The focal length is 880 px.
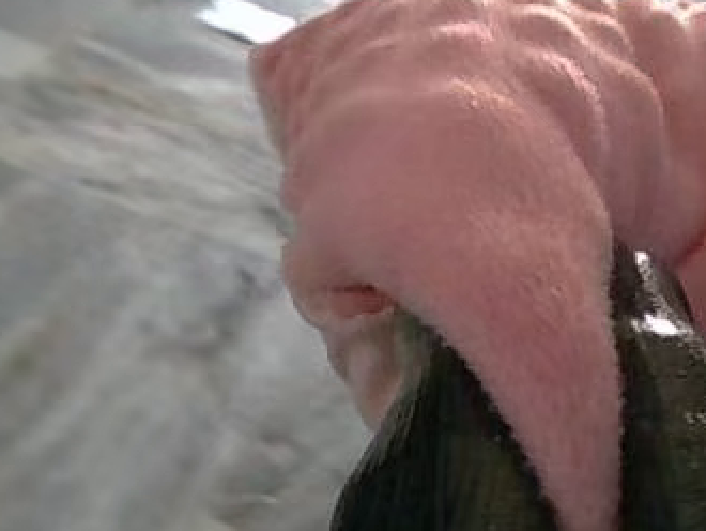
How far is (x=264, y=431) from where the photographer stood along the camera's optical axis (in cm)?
104.9

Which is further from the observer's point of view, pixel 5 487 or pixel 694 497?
pixel 5 487

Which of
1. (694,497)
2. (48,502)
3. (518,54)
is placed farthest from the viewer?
(48,502)

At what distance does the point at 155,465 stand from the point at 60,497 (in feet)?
0.31

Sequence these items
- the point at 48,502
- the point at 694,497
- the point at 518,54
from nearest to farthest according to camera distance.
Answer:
the point at 694,497
the point at 518,54
the point at 48,502

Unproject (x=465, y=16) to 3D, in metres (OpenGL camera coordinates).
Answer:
(0.016, 0.035, -0.119)

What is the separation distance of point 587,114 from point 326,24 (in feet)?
0.24

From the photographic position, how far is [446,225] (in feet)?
0.23

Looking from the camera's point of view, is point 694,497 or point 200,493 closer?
point 694,497

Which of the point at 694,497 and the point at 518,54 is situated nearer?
the point at 694,497

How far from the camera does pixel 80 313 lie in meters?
1.13

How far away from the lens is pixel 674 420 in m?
0.06

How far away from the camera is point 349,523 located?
0.06 m

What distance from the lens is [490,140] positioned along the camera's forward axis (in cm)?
7.6

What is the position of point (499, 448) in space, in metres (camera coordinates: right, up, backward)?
(0.010, -0.012, -0.058)

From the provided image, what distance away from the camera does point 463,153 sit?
0.08 m

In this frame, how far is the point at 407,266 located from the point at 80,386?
3.388 feet

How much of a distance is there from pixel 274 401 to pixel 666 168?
1006 mm

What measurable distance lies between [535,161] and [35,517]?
958 mm

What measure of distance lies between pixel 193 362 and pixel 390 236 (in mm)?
1059

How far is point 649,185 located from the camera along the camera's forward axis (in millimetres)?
102

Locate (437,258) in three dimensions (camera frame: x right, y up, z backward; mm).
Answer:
(7, 1, -69)

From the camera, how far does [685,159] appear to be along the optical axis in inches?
4.27
